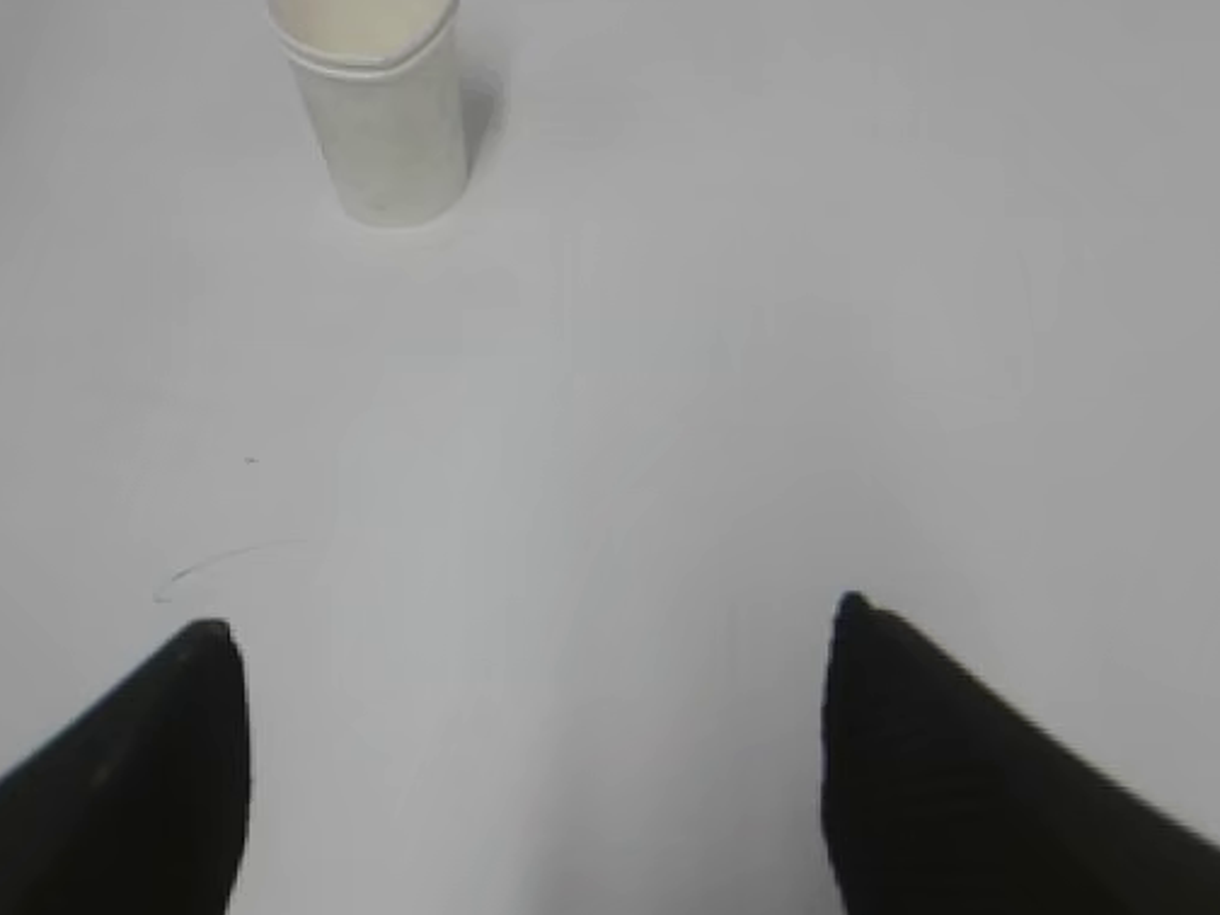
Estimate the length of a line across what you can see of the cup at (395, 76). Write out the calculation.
Physical size ≈ 5.7 cm
Opposite edges: (296, 83), (458, 72)
Size in the image = sqrt((458 - 296)^2 + (83 - 72)^2) = 162 px
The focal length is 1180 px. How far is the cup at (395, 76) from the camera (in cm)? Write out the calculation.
Depth = focal length * physical size / size in the image = 1180 * 5.7 / 162 = 41.5 cm
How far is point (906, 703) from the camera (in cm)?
10.3
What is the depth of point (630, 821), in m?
0.33
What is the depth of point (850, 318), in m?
0.43
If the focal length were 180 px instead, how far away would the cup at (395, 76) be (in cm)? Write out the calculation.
Depth = focal length * physical size / size in the image = 180 * 5.7 / 162 = 6.3 cm
